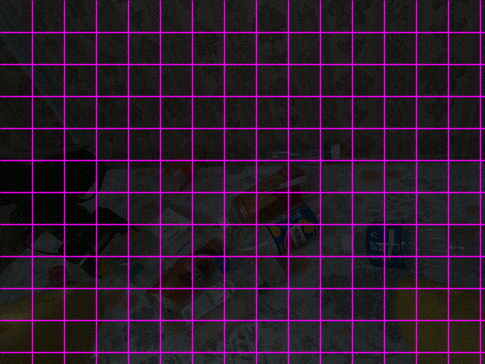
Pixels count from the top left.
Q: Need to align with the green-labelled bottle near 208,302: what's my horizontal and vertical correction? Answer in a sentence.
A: The sideways and vertical offset from the gripper's axis to the green-labelled bottle near 208,302 is 4.8cm left and 24.1cm down.
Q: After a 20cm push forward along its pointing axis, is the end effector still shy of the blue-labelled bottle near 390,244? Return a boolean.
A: true
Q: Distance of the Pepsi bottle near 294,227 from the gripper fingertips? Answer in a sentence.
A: The separation between the fingertips and the Pepsi bottle near 294,227 measures 38.0cm.
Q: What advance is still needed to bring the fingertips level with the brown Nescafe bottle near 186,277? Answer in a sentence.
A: The forward offset of the brown Nescafe bottle near 186,277 from the gripper's fingertips along the tool axis is 27.4cm.
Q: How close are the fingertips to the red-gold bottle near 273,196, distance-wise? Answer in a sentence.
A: The gap from the gripper tips to the red-gold bottle near 273,196 is around 44.2cm.
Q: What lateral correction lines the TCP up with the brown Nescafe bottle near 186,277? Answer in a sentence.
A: To line the gripper up with the brown Nescafe bottle near 186,277, it needs to move 8.7cm left.
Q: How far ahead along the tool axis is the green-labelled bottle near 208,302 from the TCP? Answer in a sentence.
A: The forward offset of the green-labelled bottle near 208,302 from the gripper's fingertips along the tool axis is 22.0cm.
